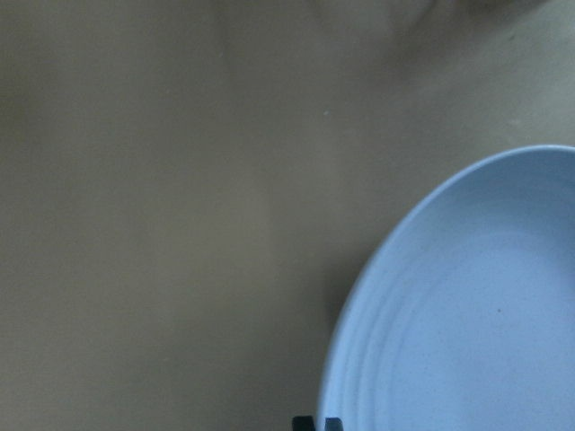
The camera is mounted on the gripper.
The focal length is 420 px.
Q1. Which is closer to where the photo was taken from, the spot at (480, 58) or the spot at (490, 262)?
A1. The spot at (490, 262).

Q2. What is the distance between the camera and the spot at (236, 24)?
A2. ~20.6 cm.

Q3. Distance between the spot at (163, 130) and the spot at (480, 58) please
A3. ~17.4 cm.

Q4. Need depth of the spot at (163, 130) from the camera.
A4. ~19.7 cm.

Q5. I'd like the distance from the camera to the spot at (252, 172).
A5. ~20.3 cm.

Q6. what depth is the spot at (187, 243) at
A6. ~19.6 cm.

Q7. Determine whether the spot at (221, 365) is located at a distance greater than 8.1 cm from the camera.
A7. Yes.

